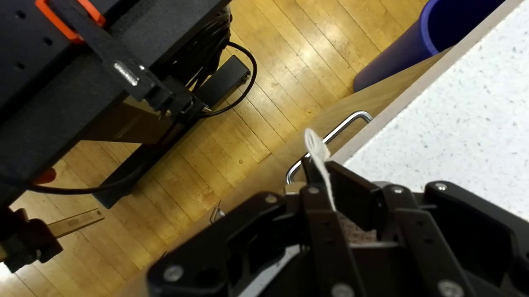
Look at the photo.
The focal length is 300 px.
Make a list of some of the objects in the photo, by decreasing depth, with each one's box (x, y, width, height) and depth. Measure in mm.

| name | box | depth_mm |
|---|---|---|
| blue trash bin | [353, 0, 151, 92] | 675 |
| wooden stick | [0, 209, 104, 53] | 334 |

